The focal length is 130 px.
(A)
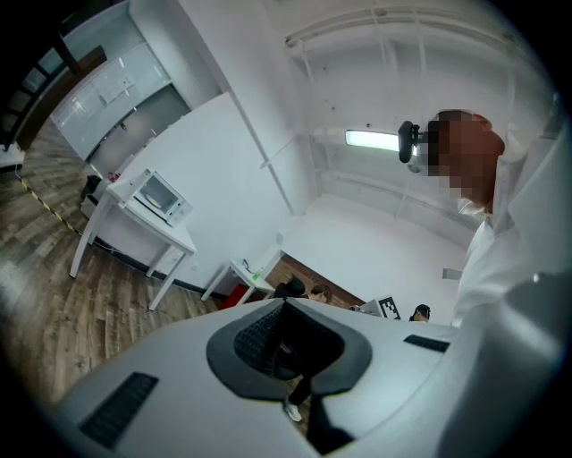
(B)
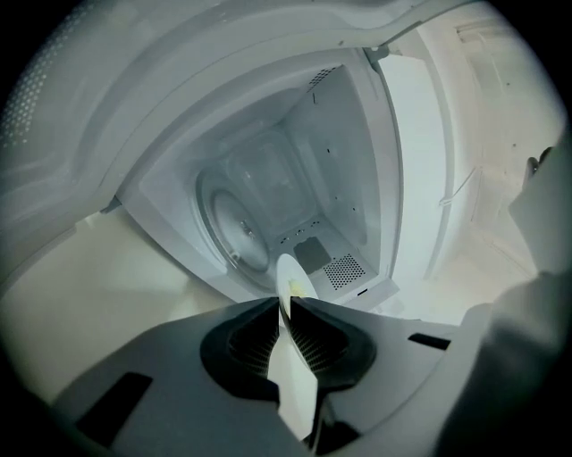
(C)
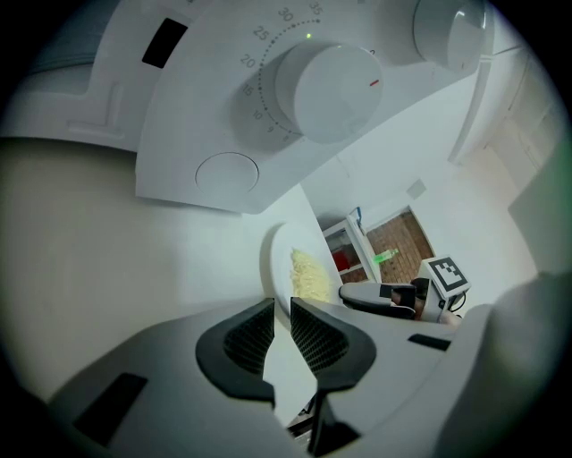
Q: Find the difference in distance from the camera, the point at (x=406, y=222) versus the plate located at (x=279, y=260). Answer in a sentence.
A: Along the optical axis, the point at (x=406, y=222) lies beyond the plate located at (x=279, y=260) by 1.3 m.
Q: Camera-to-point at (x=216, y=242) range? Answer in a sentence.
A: The photo places the point at (x=216, y=242) at a depth of 0.1 m.
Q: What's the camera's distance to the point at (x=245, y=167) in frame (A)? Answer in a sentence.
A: Measured from the camera, the point at (x=245, y=167) in frame (A) is 1.7 m away.
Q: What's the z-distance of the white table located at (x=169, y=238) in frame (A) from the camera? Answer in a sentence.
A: The camera depth at the white table located at (x=169, y=238) in frame (A) is 0.8 m.
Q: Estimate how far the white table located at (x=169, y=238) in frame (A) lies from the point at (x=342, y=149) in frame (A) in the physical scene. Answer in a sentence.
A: The 3D distance between the point at (x=342, y=149) in frame (A) and the white table located at (x=169, y=238) in frame (A) comes to 2.8 m.
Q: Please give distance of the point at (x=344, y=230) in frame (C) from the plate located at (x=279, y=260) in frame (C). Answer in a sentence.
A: The distance from the point at (x=344, y=230) in frame (C) to the plate located at (x=279, y=260) in frame (C) is 1.1 m.
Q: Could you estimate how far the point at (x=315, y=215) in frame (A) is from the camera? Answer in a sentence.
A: In camera coordinates, the point at (x=315, y=215) in frame (A) has a depth of 2.9 m.
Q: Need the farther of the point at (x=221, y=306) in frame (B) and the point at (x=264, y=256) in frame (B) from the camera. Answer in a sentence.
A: Out of the point at (x=221, y=306) in frame (B) and the point at (x=264, y=256) in frame (B), the one further from the camera is the point at (x=264, y=256) in frame (B).
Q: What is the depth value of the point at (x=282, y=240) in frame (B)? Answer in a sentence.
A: The camera depth at the point at (x=282, y=240) in frame (B) is 0.4 m.
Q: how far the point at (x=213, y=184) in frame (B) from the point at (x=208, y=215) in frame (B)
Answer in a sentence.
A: distance from the point at (x=213, y=184) in frame (B) to the point at (x=208, y=215) in frame (B) is roughly 0.1 m
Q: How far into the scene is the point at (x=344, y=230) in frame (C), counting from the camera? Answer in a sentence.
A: The z-distance from the camera to the point at (x=344, y=230) in frame (C) is 1.1 m.
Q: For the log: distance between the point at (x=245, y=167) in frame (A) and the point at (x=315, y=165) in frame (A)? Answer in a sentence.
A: As the crow flies, the point at (x=245, y=167) in frame (A) to the point at (x=315, y=165) in frame (A) is 1.6 m.
